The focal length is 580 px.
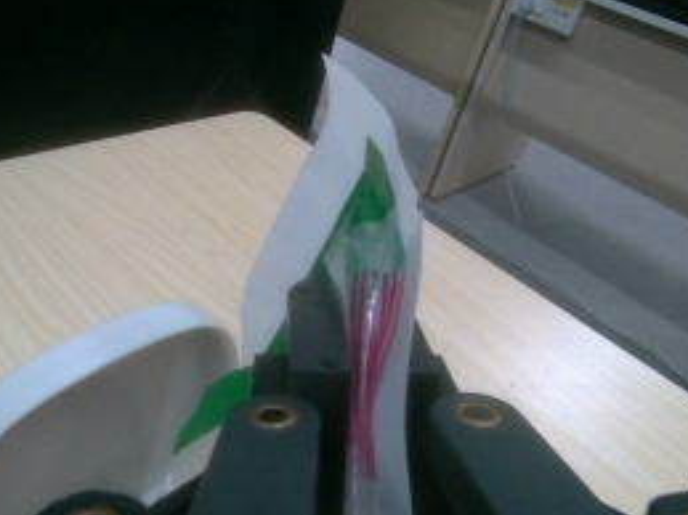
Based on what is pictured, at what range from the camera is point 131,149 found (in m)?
0.52

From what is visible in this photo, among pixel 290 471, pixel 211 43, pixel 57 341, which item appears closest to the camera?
pixel 290 471

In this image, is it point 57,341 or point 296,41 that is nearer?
point 57,341

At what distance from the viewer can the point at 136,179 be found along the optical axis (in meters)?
0.48

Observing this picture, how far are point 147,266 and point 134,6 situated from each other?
783mm

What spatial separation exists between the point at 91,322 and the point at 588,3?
1459 mm

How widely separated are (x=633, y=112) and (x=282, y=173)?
1.22m

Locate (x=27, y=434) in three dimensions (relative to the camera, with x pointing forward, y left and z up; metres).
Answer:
(0.107, 0.063, -0.035)

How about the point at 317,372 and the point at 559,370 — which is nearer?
the point at 317,372

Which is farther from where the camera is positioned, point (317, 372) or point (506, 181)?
point (506, 181)

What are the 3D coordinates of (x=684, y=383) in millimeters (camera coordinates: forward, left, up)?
(1545, -860, -323)

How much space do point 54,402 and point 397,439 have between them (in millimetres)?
74

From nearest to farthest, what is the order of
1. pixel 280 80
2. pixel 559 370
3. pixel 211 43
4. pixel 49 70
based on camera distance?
pixel 559 370 < pixel 49 70 < pixel 211 43 < pixel 280 80

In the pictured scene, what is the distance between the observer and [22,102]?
913 mm

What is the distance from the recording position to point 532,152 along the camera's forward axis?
241.2 centimetres

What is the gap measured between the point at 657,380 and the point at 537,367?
9.7 centimetres

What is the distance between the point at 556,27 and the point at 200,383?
157.2 cm

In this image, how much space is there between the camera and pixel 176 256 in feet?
1.38

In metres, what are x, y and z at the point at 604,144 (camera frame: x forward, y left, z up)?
(1.542, -0.652, 0.284)

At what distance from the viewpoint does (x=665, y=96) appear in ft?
4.67

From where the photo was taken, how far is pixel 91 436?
12.4 cm

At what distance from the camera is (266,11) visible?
1240 millimetres

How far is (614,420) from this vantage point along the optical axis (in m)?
0.40
